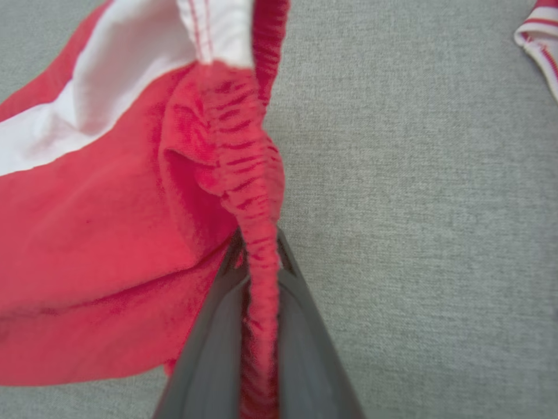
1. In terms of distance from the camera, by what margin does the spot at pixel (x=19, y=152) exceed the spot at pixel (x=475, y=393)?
5.1cm
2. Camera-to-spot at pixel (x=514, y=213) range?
13.5cm
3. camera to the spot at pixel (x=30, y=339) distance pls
14.5cm
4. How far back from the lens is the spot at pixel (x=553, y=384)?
11.9cm
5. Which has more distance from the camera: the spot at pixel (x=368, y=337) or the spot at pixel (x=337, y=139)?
The spot at pixel (x=337, y=139)
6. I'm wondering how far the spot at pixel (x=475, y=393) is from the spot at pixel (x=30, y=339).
21.7cm
